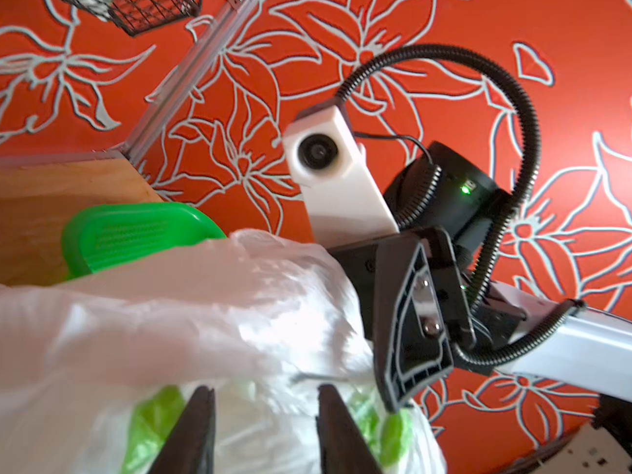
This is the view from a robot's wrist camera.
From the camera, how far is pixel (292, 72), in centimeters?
60.5 cm.
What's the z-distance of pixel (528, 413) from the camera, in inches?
28.8 in.
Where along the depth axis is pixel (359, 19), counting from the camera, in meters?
0.575 m.
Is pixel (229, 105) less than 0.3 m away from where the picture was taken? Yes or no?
No.
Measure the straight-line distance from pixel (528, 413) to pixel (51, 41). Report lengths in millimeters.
984 mm.
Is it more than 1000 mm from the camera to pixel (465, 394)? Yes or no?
No.
